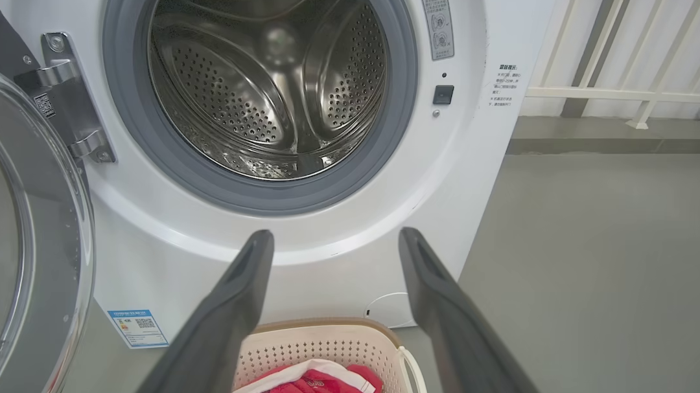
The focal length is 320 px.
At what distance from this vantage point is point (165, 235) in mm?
424

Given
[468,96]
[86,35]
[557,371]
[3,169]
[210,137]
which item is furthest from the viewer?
[210,137]

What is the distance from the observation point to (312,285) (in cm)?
51.3

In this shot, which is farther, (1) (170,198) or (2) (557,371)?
(2) (557,371)

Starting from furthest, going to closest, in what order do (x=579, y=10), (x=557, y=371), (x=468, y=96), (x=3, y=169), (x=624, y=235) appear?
(x=579, y=10) → (x=624, y=235) → (x=557, y=371) → (x=468, y=96) → (x=3, y=169)

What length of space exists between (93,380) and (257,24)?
74.5 cm

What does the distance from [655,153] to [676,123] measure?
13.08 inches

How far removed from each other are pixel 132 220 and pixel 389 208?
353mm

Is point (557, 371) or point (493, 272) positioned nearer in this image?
point (557, 371)

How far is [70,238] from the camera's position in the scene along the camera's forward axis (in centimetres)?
23.3

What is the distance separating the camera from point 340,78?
0.722 m

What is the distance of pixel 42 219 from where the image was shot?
240 mm

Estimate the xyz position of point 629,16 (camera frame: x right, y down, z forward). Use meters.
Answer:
(1.156, -0.747, 1.309)

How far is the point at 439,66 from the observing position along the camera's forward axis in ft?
1.216

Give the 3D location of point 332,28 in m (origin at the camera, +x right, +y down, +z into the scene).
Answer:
(-0.034, -0.340, 0.646)

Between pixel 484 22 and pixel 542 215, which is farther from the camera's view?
pixel 542 215

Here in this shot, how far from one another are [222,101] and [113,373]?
0.599 meters

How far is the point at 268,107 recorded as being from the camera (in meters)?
0.742

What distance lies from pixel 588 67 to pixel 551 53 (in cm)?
18.7

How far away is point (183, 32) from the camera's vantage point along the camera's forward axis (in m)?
0.643

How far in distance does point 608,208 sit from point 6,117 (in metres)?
1.435

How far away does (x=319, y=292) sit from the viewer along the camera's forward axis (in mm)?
526

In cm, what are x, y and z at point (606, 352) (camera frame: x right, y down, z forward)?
(52.9, 32.1, 63.2)
